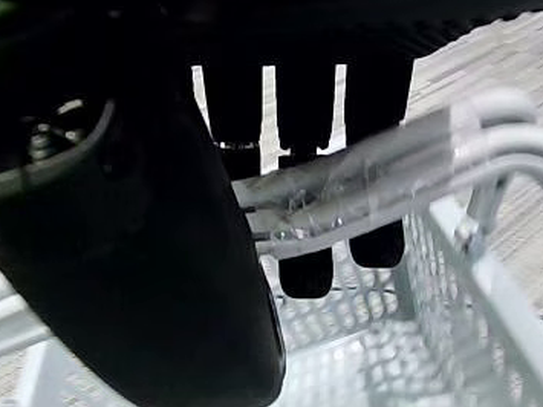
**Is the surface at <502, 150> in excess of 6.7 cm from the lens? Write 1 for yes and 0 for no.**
1

